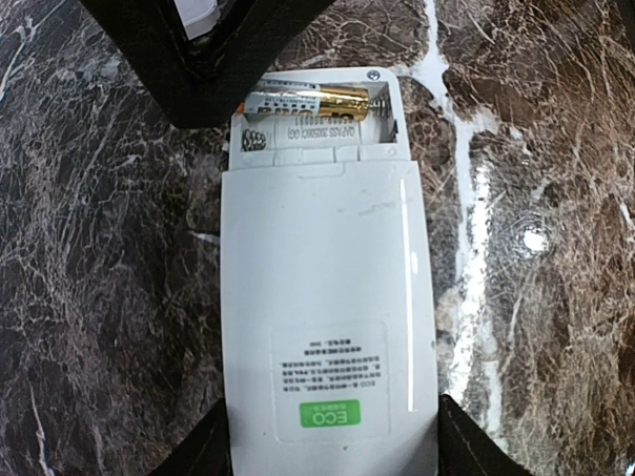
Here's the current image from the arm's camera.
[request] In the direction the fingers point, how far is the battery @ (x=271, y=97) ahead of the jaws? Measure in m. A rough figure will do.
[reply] 0.05 m.
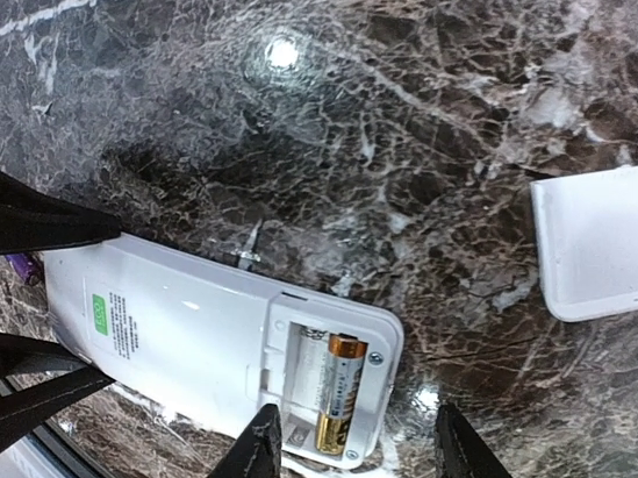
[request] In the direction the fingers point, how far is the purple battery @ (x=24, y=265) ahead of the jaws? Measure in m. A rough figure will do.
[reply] 0.06 m.
